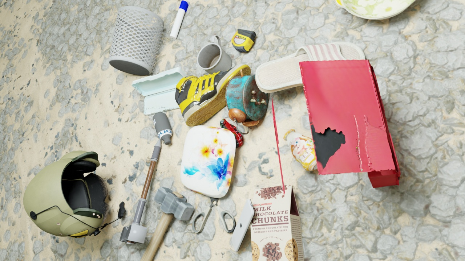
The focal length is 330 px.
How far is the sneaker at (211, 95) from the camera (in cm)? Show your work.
Edges: (177, 103), (251, 71)
Actual span across the view ≈ 23.0 cm
Span in pixels = √((251 − 177)² + (103 − 71)²) = 81 px
Distance from the camera = focal length × actual span / span in pixels = 330 × 23.0 / 81 = 93.7 cm
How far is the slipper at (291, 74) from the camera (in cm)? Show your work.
Edges: (256, 85), (355, 44)
Actual span across the view ≈ 25.4 cm
Span in pixels = √((355 − 256)² + (85 − 44)²) = 107 px
Distance from the camera = focal length × actual span / span in pixels = 330 × 25.4 / 107 = 78.3 cm
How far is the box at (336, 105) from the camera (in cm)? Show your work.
Edges: (336, 41), (374, 187)
Actual span across the view ≈ 26.8 cm
Span in pixels = √((374 − 336)² + (187 − 41)²) = 151 px
Distance from the camera = focal length × actual span / span in pixels = 330 × 26.8 / 151 = 58.6 cm
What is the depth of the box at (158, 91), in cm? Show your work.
Edges: (137, 89), (185, 75)
Actual span across the view ≈ 16.2 cm
Span in pixels = √((185 − 137)² + (89 − 75)²) = 50 px
Distance from the camera = focal length × actual span / span in pixels = 330 × 16.2 / 50 = 106.9 cm
